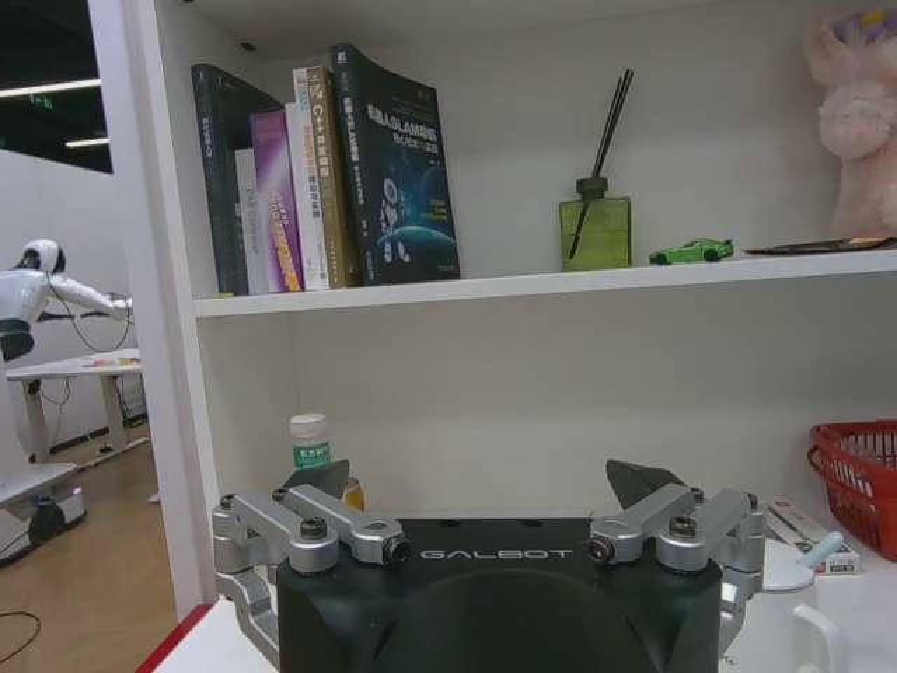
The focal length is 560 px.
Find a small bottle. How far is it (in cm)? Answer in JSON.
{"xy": [596, 241], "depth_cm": 71.1}
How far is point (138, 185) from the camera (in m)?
0.82
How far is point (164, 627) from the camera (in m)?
1.82
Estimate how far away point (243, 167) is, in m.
0.63
